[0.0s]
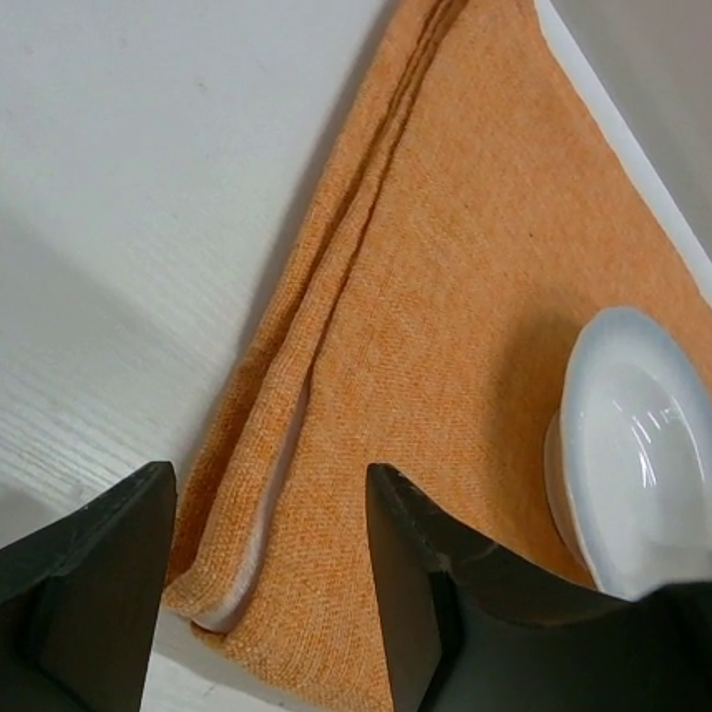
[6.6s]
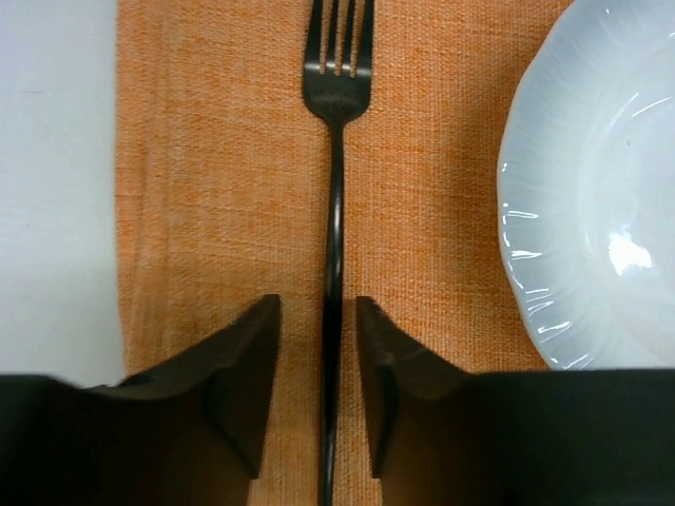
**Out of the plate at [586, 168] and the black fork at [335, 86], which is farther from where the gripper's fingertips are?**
the plate

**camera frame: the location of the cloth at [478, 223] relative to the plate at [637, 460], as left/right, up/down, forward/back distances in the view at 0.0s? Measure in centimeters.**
left 10.4 centimetres, then up 11.9 centimetres, then back 5.1 centimetres

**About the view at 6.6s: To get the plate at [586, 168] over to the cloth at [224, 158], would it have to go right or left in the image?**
left

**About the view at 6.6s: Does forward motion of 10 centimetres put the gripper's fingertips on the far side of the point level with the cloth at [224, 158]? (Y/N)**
Y

